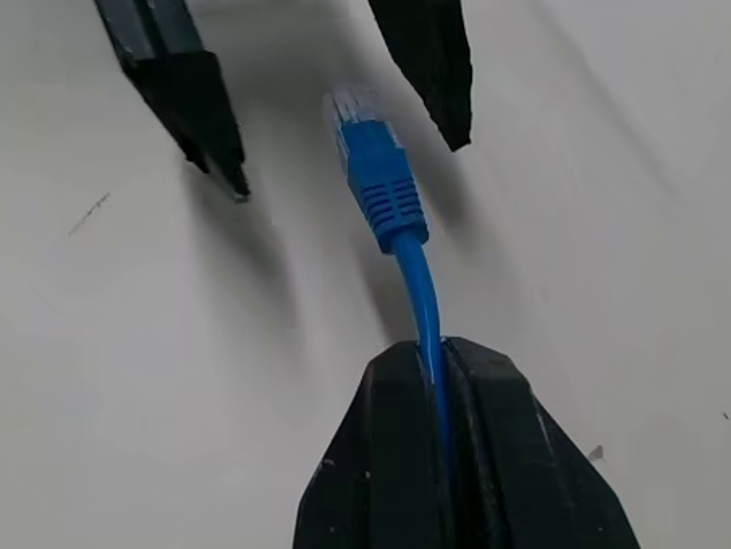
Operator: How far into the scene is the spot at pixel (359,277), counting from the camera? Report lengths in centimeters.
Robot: 18.5
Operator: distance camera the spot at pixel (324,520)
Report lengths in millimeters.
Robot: 63
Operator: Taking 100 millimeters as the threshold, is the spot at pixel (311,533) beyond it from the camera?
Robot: No
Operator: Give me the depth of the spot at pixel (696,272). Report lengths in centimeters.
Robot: 19.6
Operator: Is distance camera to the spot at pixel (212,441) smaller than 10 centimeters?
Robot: No
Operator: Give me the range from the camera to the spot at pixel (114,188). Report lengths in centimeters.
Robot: 19.8
